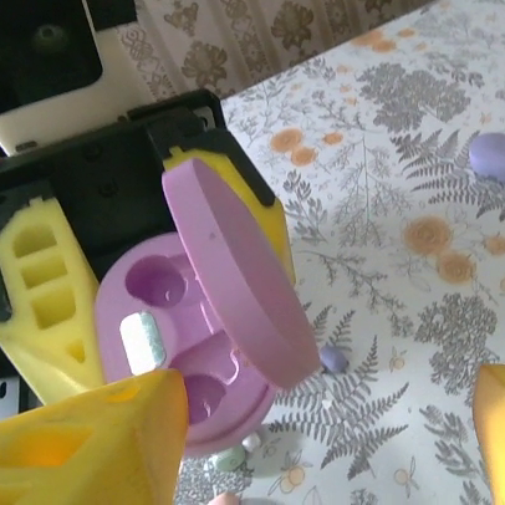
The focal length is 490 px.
Input: Which way across the photo must the purple earbud be dragged so that it reaches the raised lid? Answer right or left.
Output: left
Input: Taking the purple earbud as the reference, is the raised lid farther or closer from the camera's point of view?
Output: closer
Input: The gripper should steer clear of the raised lid. Does that mean moving down or up in the image?
Output: down
